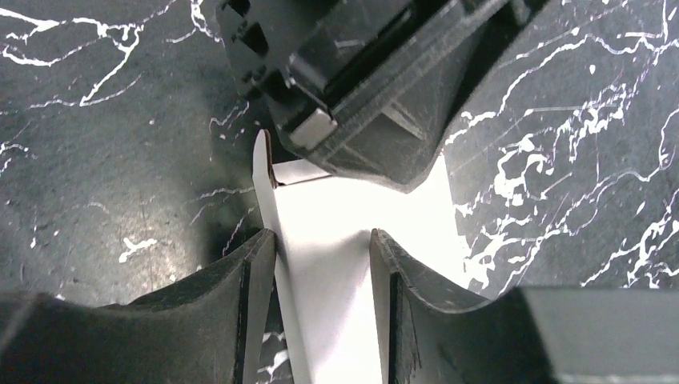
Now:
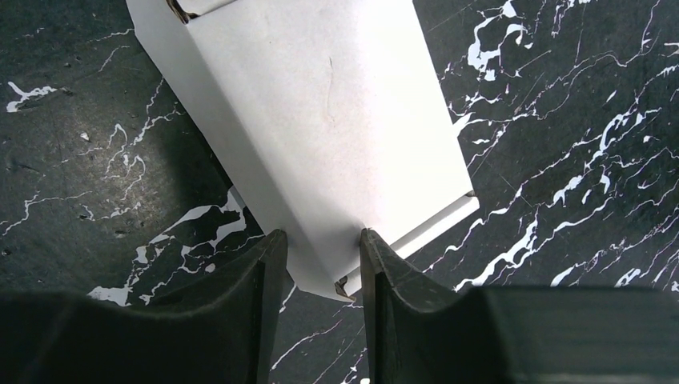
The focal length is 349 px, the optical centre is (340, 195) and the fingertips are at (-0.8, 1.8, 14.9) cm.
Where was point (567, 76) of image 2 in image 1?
[592, 194]
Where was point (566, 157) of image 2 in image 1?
[606, 268]
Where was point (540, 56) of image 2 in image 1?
[562, 179]
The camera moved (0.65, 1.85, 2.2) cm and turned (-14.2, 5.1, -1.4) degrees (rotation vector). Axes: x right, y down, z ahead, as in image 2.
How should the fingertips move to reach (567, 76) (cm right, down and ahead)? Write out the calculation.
In image 1: (592, 194)
Lens distortion: small
Without the rotation = (592, 194) rotated by (14.2, -5.1, 1.4) degrees = (555, 114)
Parallax in y = 114 − 76 = 38 px
Pixels from centre = 114 − 195 = -81 px
Depth = (focal length × move down − pixels from centre × move ahead) ÷ parallax = (349 × 1.85 − (-81) × 2.2) ÷ 38 = (645.65 − (-178.2)) ÷ 38 = 823.85 ÷ 38 = 21.7 cm
Right of the camera ≈ 14.3 cm
Down from the camera ≈ -7.5 cm
From the fingertips = (right, down, depth) − fingertips = (14.3, -7.5, 21.7) − (-0.8, 1.8, 14.9) = (15.1, -9.3, 6.8) cm
Would closing now pinch that exact spot? no
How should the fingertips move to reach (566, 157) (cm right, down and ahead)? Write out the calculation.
In image 1: (606, 268)
Lens distortion: small, but there's too little parallax to triangulate reliably
Estimated depth ≈ 22.8 cm
Right of the camera ≈ 15.0 cm
Down from the camera ≈ -2.5 cm
From the fingertips = (right, down, depth) − fingertips = (15.0, -2.5, 22.8) − (-0.8, 1.8, 14.9) = (15.8, -4.3, 7.9) cm
Would closing now pinch that exact spot? no
